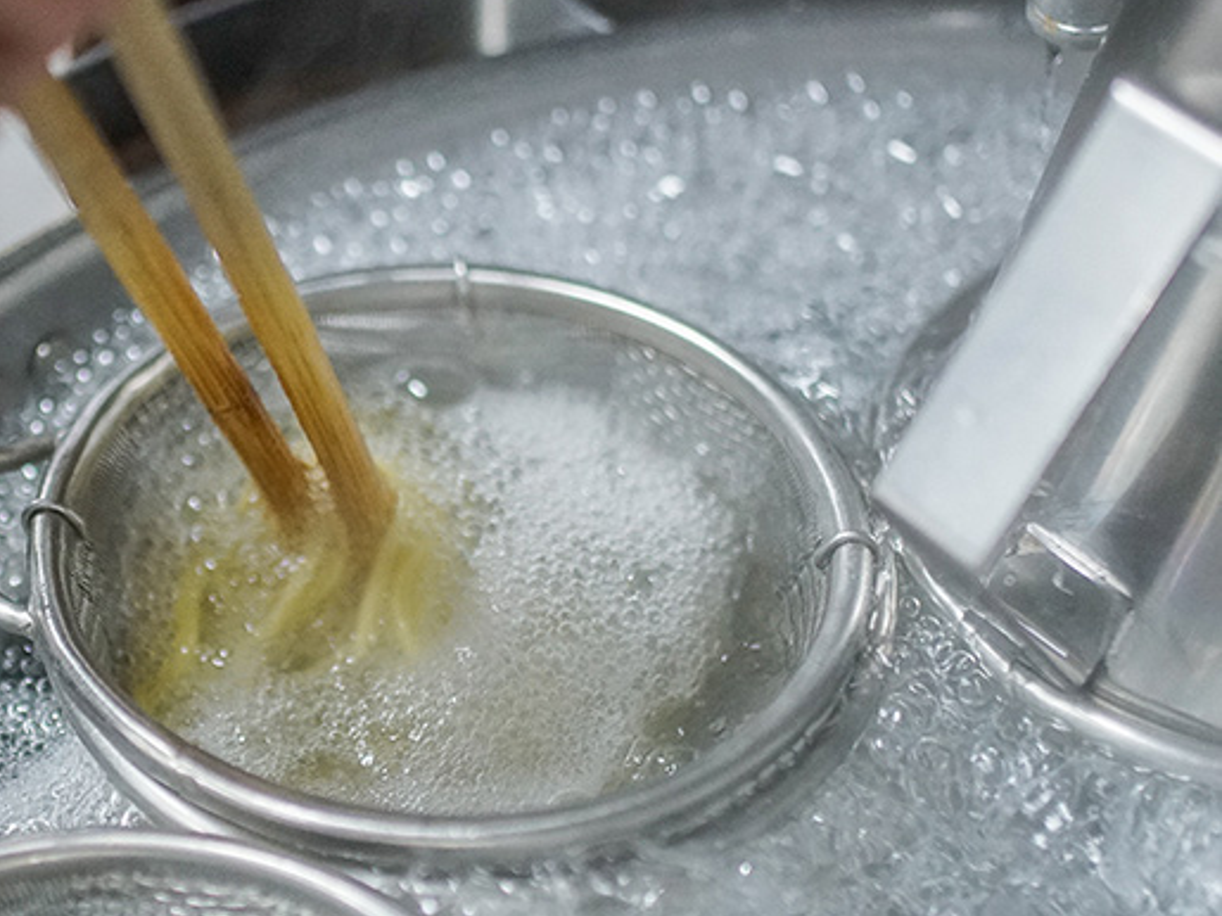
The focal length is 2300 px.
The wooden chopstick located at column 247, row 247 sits 377 millimetres from the camera.
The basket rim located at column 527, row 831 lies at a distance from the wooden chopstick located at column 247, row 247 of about 106 millimetres.
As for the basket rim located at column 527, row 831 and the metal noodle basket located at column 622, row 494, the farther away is the metal noodle basket.
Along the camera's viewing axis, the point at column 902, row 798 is 397 millimetres out.
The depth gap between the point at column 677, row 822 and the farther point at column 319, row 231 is 138 millimetres.
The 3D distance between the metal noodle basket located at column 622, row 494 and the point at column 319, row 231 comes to 111 millimetres.
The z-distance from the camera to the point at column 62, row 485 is 435 millimetres.
